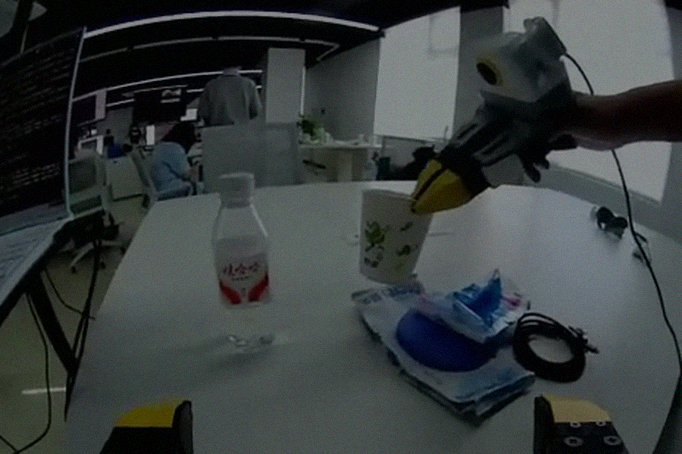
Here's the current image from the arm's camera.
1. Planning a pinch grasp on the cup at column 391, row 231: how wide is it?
5.8 cm
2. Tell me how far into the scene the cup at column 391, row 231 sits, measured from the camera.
26.8 cm
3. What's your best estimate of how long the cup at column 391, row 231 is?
8.7 cm
